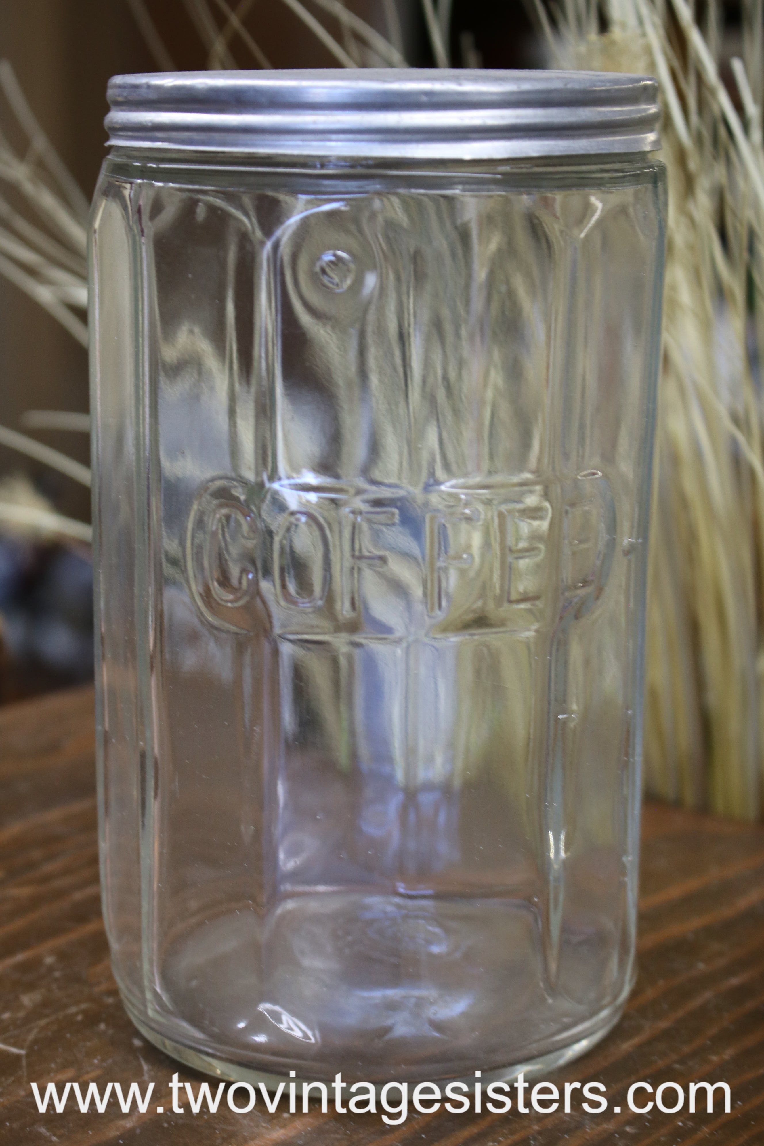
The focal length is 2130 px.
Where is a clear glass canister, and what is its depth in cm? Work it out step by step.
Position in the image: (372, 559)
Opposite edges: (366, 1075), (379, 71)
Size in the image = √((379 − 366)² + (1075 − 71)²) = 1004 px
Actual size ≈ 21.6 cm
Depth = focal length × actual size / size in the image = 2130 × 21.6 / 1004 = 45.8 cm
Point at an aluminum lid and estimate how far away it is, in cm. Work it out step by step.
Position in the image: (385, 115)
Opposite edges: (110, 115), (655, 115)
Size in the image = 655 − 110 = 545 px
Actual size ≈ 10.5 cm
Depth = focal length × actual size / size in the image = 2130 × 10.5 / 545 = 41.0 cm
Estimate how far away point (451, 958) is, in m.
0.48
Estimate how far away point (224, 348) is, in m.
0.45
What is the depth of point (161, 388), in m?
0.45
